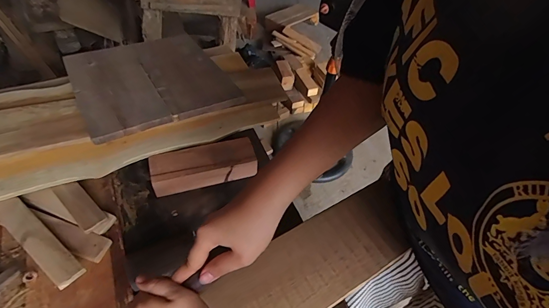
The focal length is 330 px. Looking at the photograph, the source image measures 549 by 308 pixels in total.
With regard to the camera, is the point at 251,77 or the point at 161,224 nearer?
the point at 161,224

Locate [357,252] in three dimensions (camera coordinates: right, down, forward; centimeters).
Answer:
(12.6, 15.0, 50.4)

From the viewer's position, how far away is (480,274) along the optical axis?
0.20m

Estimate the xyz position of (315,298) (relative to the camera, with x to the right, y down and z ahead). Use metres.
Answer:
(0.056, 0.200, 0.457)

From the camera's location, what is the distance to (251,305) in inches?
17.61

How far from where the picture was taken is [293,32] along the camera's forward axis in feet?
7.58

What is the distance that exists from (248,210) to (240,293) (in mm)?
166

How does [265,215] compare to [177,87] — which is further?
[177,87]

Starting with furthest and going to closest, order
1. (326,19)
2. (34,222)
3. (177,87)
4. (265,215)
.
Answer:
1. (326,19)
2. (177,87)
3. (34,222)
4. (265,215)

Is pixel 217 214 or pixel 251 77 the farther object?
pixel 251 77

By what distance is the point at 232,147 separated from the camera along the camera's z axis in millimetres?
599

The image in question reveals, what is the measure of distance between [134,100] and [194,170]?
15.9cm

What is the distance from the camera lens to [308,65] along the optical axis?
6.549 ft

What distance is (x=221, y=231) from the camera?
1.151ft

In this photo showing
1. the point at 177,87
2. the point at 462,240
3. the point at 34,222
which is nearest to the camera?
the point at 462,240

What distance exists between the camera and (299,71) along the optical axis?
6.256ft

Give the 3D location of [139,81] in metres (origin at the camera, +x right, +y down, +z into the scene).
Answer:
(-0.258, -0.139, 0.634)

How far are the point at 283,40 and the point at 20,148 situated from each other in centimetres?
195.9

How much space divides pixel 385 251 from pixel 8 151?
1.987 feet

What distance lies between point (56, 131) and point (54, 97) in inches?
3.59

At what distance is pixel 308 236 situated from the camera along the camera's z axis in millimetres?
517

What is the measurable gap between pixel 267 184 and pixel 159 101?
321mm

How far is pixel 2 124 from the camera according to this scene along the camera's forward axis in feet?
1.78
